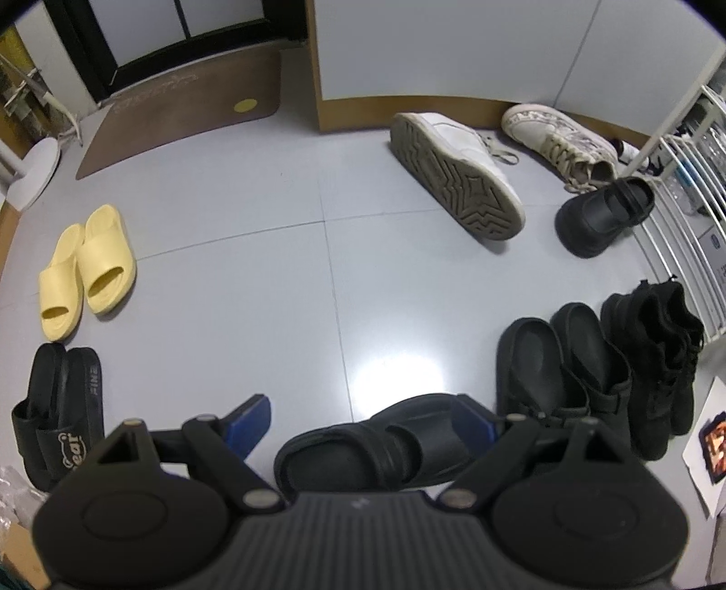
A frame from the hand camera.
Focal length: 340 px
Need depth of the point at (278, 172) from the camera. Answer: approx. 53.9 centimetres
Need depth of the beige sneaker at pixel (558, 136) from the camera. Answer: approx. 50.2 centimetres
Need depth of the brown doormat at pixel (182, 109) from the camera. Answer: approx. 62.4 centimetres
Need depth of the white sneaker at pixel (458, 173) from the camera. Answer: approx. 44.6 centimetres
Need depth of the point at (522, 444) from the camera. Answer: approx. 7.7 centimetres
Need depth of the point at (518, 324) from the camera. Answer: approx. 41.8 centimetres
